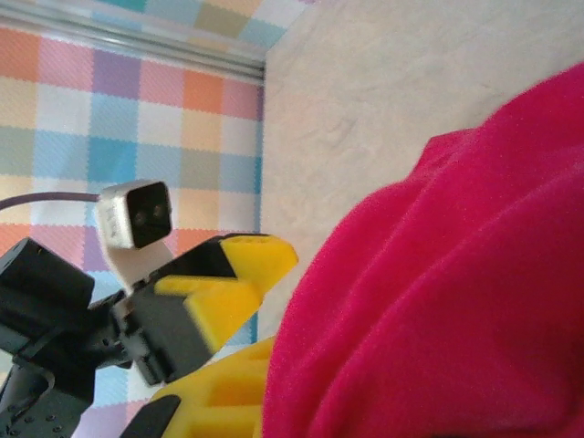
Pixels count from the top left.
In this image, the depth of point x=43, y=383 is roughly 10.7 in.
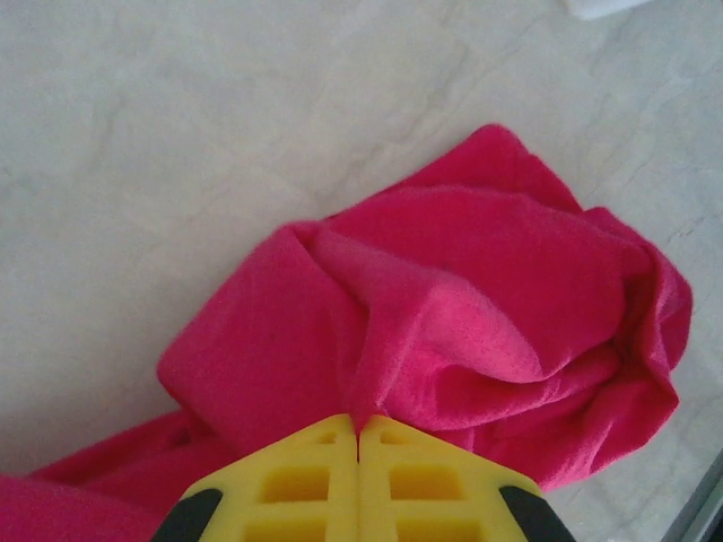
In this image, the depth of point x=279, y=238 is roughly 7.9 in.
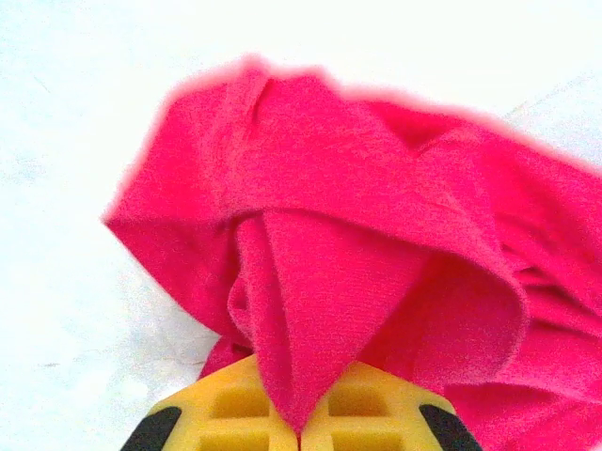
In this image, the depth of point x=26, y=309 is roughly 6.7 in.
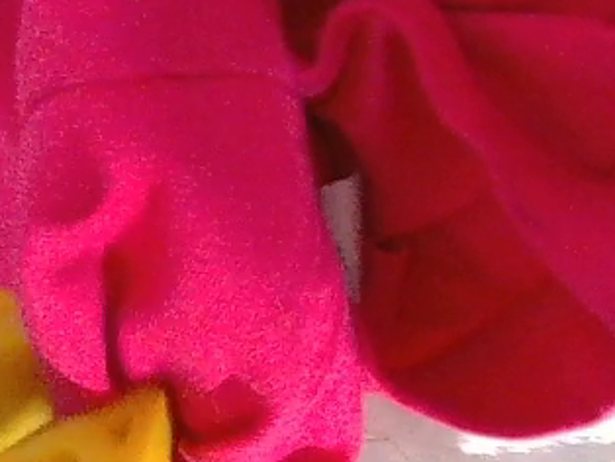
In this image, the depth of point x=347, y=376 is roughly 5.4 in.
